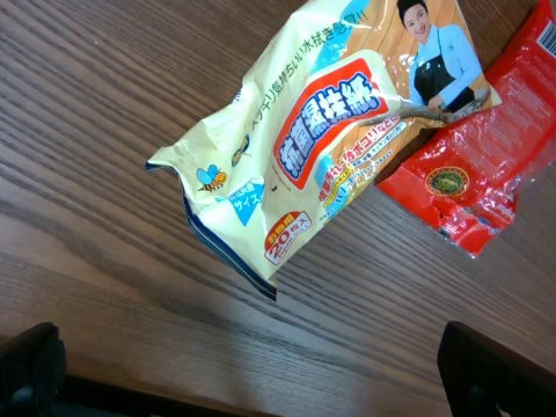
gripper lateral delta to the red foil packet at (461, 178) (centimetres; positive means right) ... 15
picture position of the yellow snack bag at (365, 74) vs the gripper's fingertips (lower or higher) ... higher
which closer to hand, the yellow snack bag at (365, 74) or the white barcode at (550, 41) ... yellow snack bag
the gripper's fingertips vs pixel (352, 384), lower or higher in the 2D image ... higher
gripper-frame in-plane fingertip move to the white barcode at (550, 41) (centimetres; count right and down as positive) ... [20, -6]
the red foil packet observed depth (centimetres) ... 27
